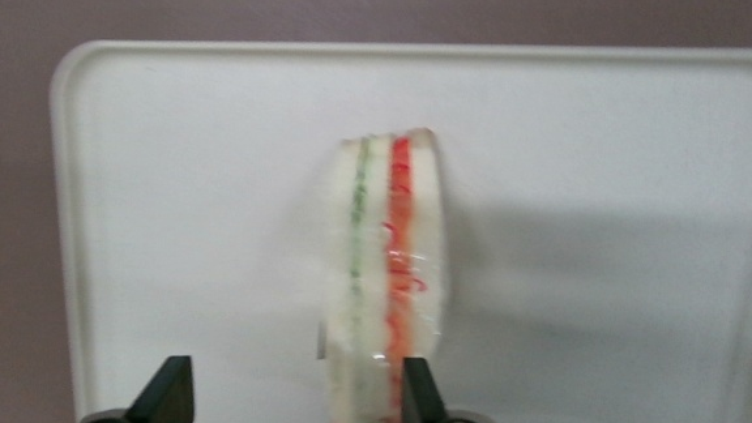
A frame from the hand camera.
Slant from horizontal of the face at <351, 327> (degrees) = 25
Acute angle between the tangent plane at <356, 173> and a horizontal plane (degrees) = 50
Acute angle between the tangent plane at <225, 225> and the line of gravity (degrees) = 89
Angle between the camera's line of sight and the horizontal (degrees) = 77
